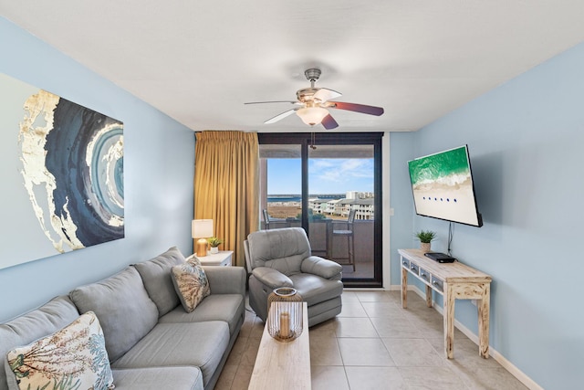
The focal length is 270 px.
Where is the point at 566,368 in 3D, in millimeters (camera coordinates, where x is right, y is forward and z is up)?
(1805, 1795, -1142)

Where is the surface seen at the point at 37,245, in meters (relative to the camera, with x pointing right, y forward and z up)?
(-1.49, 1.60, -0.29)

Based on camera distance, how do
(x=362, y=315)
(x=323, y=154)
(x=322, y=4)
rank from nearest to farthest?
(x=322, y=4) < (x=362, y=315) < (x=323, y=154)

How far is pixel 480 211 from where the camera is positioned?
264 centimetres

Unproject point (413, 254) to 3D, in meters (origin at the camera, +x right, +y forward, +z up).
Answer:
(1.50, 3.35, -0.73)

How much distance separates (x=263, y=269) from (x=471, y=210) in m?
2.16

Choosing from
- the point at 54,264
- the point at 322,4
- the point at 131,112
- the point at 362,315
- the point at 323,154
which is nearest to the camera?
the point at 322,4

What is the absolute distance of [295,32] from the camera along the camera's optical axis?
5.20 ft

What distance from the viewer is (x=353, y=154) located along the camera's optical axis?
4.35m

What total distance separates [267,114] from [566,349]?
320 centimetres

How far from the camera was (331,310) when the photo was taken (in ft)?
10.2

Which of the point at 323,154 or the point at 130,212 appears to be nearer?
the point at 130,212

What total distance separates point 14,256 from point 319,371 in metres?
2.22

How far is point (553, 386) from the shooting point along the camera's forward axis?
1.88 metres

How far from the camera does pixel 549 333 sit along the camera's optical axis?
1.91 meters

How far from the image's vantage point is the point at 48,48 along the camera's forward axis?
1.71 metres

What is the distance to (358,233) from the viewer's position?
4617 mm

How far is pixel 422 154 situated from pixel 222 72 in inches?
119

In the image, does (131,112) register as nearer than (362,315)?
Yes

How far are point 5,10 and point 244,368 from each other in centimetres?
279

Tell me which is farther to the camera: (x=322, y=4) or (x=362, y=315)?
(x=362, y=315)

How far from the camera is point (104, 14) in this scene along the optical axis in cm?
141

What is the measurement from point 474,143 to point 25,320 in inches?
144
